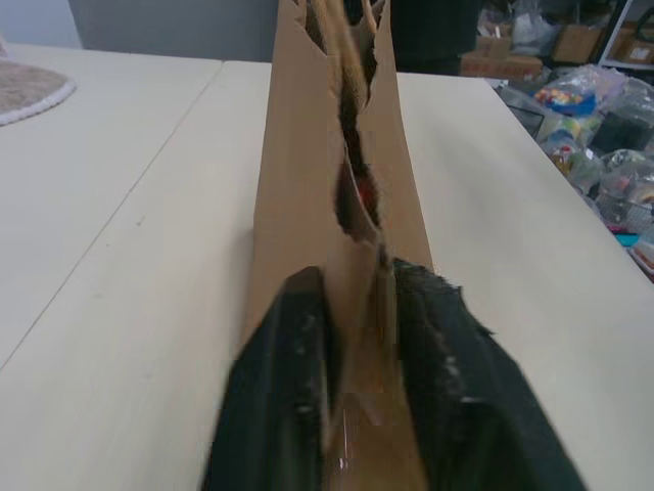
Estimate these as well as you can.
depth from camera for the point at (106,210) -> roughly 318 millimetres
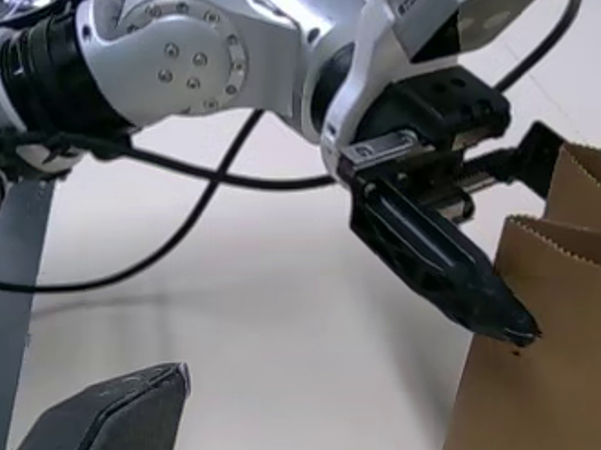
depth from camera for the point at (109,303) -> roughly 408 millimetres
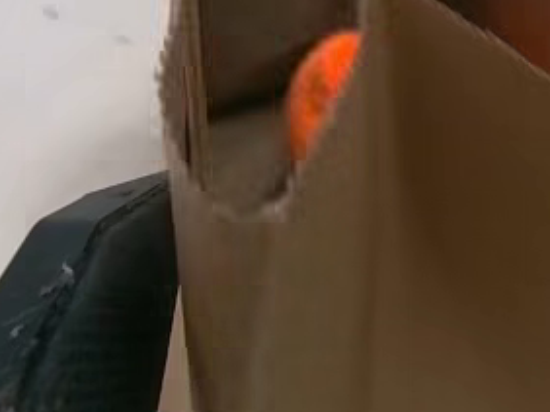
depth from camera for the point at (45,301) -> roughly 69 millimetres
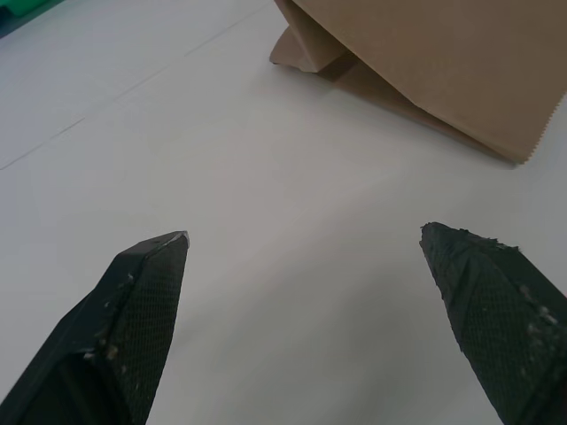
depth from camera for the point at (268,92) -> roughly 242 millimetres
